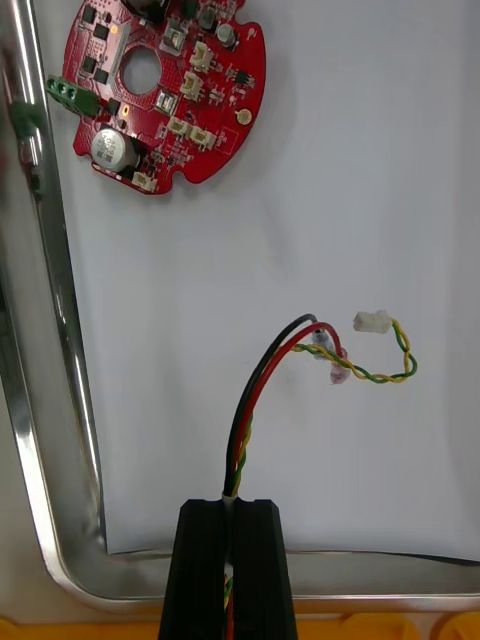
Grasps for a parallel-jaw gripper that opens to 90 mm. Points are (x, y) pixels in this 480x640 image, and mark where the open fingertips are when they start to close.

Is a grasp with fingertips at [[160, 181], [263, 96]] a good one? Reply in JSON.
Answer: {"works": false, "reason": "slips"}

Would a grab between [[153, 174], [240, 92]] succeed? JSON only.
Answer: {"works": false, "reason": "blocked"}

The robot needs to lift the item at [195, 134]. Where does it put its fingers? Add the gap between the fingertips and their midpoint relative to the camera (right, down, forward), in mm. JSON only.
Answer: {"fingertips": [[127, 96], [259, 175]], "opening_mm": 66, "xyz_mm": [-16, -77, 164]}

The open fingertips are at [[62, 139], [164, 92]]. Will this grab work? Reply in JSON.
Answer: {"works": false, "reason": "slips"}

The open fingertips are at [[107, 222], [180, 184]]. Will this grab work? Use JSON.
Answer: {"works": false, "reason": "slips"}

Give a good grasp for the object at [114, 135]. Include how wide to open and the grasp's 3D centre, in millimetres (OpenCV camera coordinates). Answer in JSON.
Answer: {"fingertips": [[92, 183], [167, 147]], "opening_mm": 39, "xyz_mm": [-44, -66, 170]}

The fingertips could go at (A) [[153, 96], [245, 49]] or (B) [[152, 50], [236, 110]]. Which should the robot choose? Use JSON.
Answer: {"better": "B", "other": "slips"}

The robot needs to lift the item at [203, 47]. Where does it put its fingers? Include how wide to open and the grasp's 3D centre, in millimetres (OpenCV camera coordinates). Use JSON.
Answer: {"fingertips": [[176, 36], [235, 85]], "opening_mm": 32, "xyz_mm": [-10, -104, 156]}

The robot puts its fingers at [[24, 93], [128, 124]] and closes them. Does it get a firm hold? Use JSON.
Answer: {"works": false, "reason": "blocked"}

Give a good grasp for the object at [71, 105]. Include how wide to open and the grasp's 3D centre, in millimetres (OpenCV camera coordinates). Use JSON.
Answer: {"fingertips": [[66, 136], [87, 60]], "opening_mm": 32, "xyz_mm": [-67, -96, 170]}

